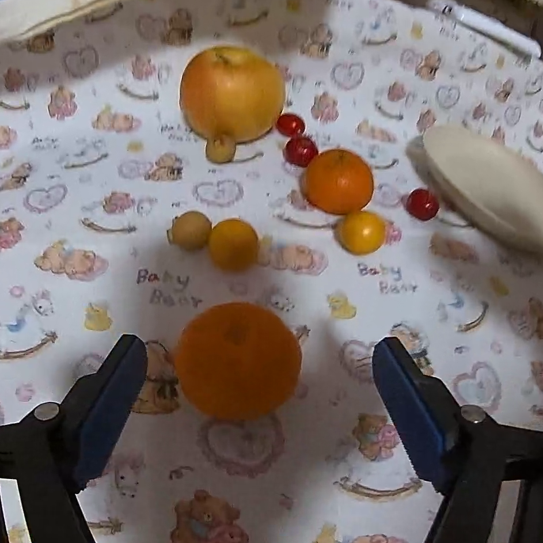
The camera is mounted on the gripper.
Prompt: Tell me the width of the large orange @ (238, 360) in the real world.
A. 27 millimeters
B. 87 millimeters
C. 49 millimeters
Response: C

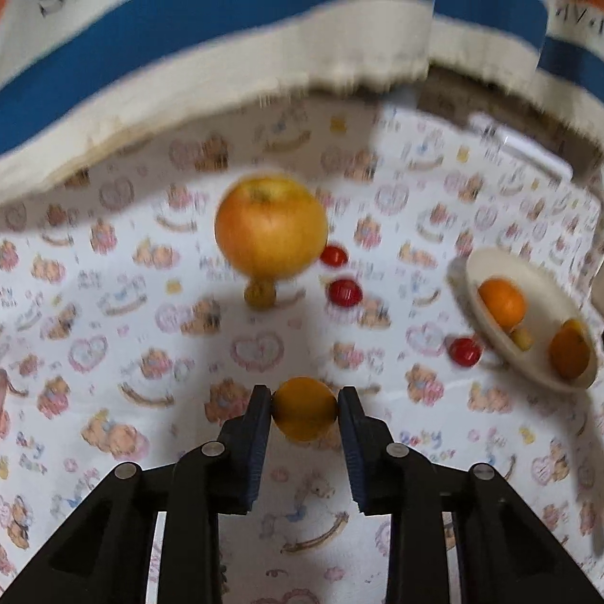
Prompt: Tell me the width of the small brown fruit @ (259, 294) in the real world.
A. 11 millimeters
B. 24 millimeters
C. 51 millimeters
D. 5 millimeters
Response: B

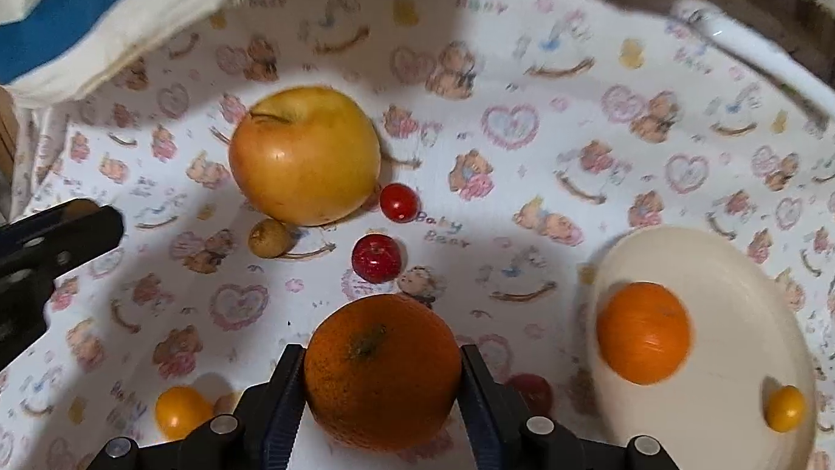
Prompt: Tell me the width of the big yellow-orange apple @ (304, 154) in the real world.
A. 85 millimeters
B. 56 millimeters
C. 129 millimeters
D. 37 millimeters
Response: A

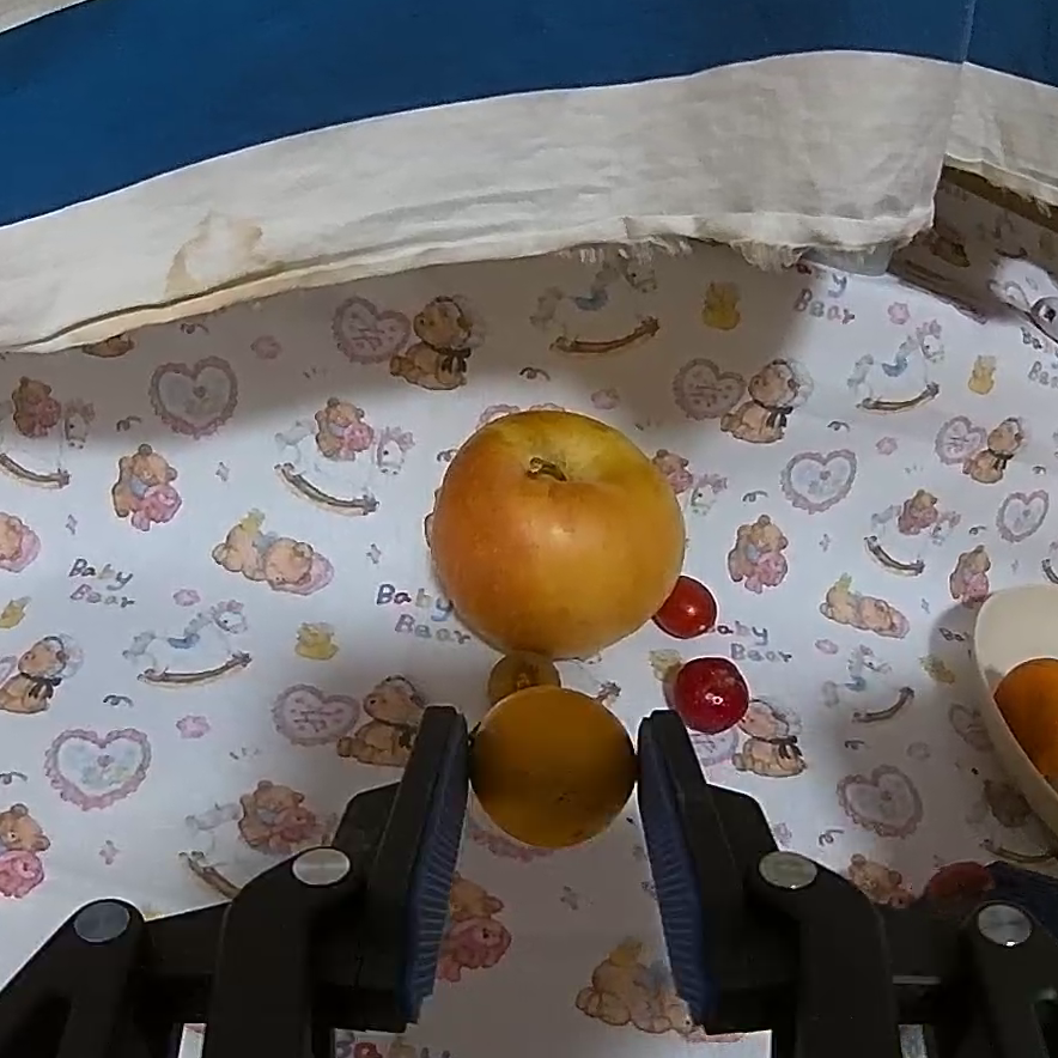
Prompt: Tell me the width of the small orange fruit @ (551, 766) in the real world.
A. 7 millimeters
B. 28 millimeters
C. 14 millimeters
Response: B

